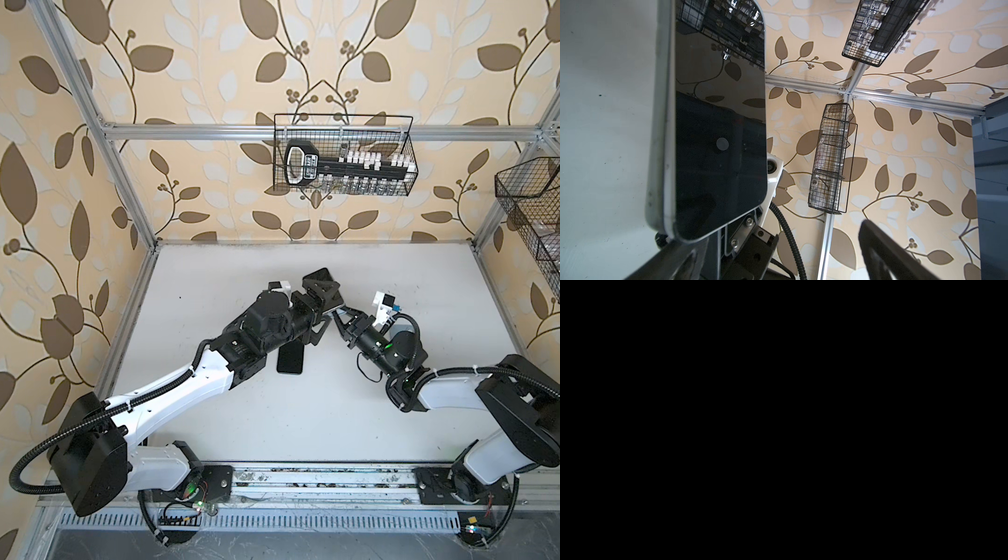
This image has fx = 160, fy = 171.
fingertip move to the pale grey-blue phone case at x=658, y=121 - 0.052 meters left, then 0.065 meters up, then 0.001 meters back
